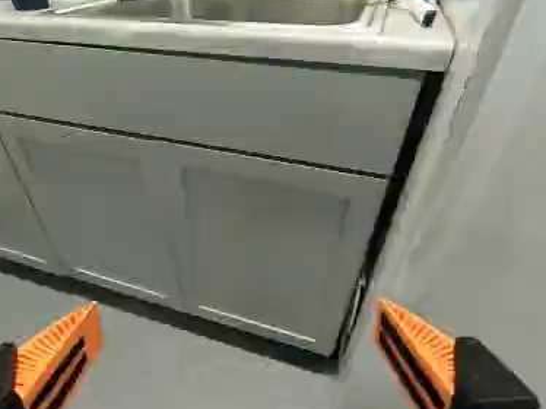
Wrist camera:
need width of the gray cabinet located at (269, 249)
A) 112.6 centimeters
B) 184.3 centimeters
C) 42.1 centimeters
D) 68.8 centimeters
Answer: C
